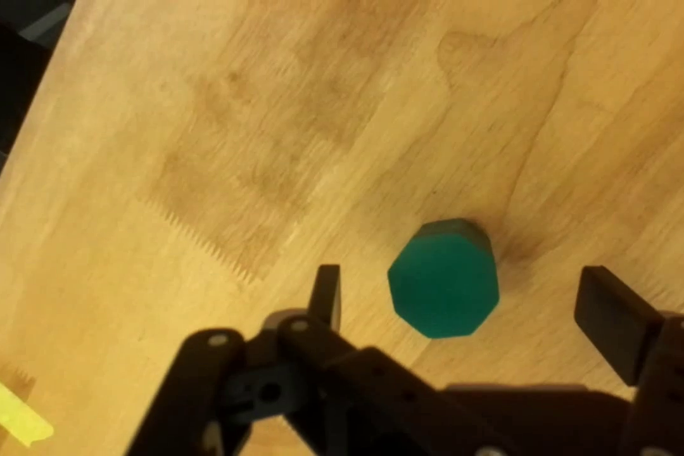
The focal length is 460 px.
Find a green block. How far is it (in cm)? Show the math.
Location: (442, 273)
Opposite edges: (389, 286), (496, 272)
Span in pixels = √((496 − 389)² + (286 − 272)²) = 108 px
True span ≈ 3.6 cm
Depth = focal length × true span ÷ span in pixels = 460 × 3.6 ÷ 108 = 15.3 cm
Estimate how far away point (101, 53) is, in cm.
21.8
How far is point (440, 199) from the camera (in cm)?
19.4
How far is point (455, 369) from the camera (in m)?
0.205
